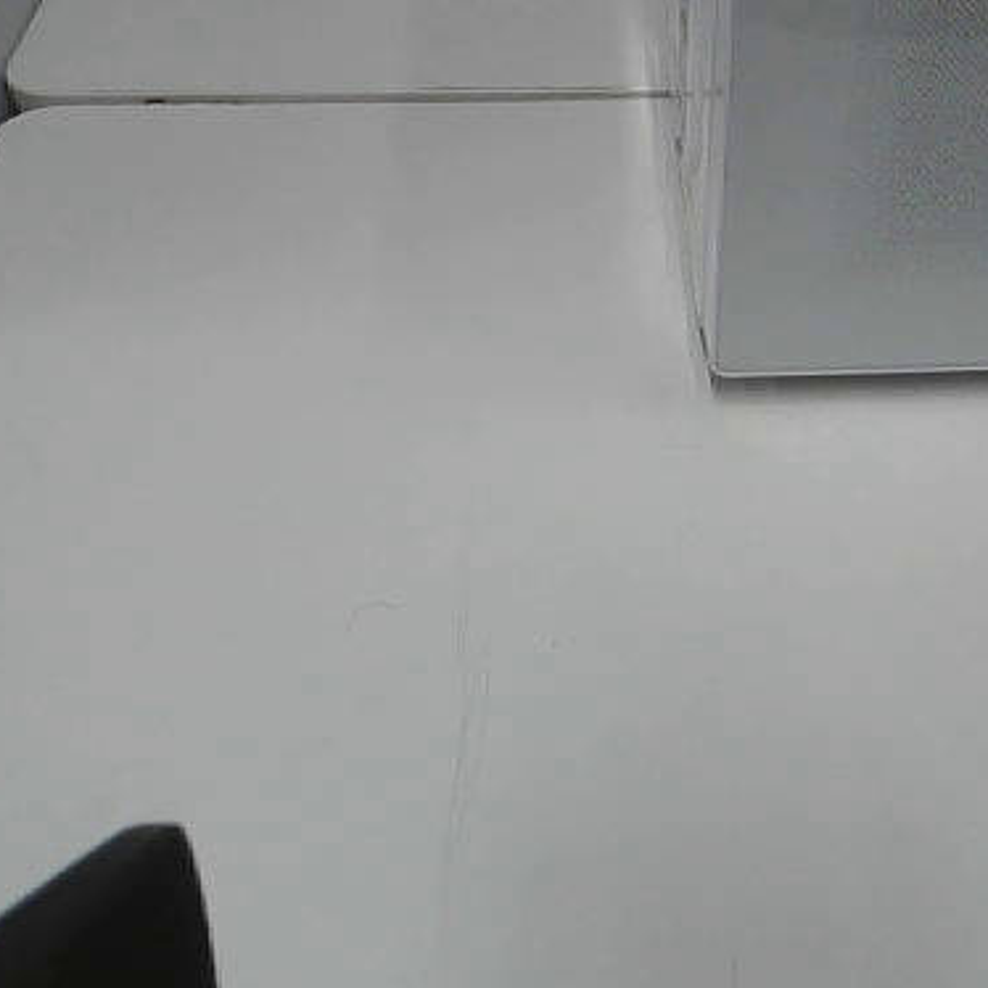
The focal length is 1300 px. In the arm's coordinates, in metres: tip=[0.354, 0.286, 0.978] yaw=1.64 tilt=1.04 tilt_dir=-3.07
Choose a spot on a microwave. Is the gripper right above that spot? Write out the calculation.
Microwave: at (936, 183)
Going straight down, the gripper lands: below the image
Gap right in the image ≈ 0.095 m
Gap up in the image ≈ 0.344 m
Image right, in the arm's axes = (cos(yaw), sin(yaw)) = (cos(1.64), sin(1.64)) = (-0.069, 0.998)
Image up, in the arm's axes = (-sin(yaw), cos(yaw)) = (-0.998, -0.069)
Move = gap right · image right + gap up · image up = 0.095 · (-0.069, 0.998) + 0.344 · (-0.998, -0.069) = (-0.350, 0.071) m
Target = tip + move = (0.354, 0.286) + (-0.350, 0.071) = (0.004, 0.357) m
Length of the move = √((-0.350)² + 0.071²) = 0.357 m
Lined up (within 0.02 m)? 0.357 ≥ 0.02, so no
